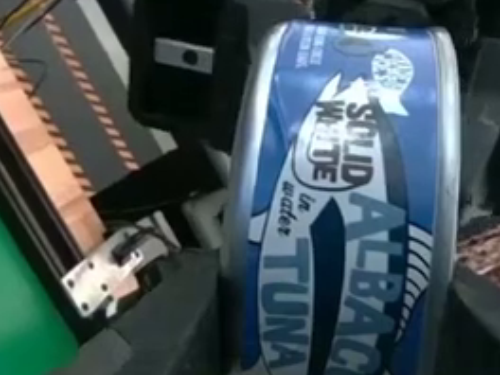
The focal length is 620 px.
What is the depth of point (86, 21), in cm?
322.6
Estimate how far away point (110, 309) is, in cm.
70.2
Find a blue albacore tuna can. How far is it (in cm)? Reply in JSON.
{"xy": [343, 190], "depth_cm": 8.8}
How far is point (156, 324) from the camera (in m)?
0.075
